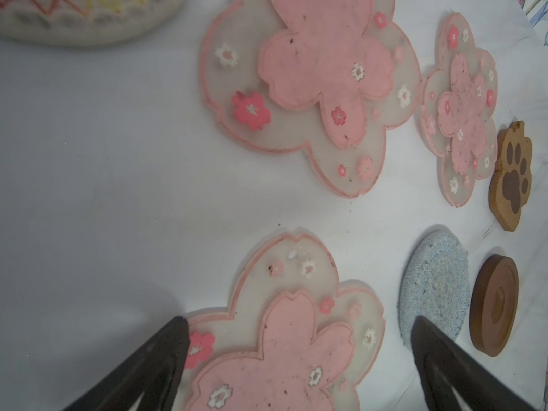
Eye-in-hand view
1. Find the distance between the paw coaster at <511, 178> and the camera.
27.9cm
2. Find the distance between the pink flower coasters at <313, 89> and the camera.
12.7cm
3. Find the distance between the near-row pink translucent flower-shaped coaster at <287, 341> and the camera.
12.9cm
4. I need to point straight at the pink flower coasters at <313, 89>. How much left/right, how much up/down?
right by 0.9cm, up by 8.1cm
5. gripper to the paw coaster at <511, 178>: go left or go right?
right
6. To point directly at the near-row pink translucent flower-shaped coaster at <287, 341>, which way does the arm need to shift in the wrist camera view, upward or downward?
down
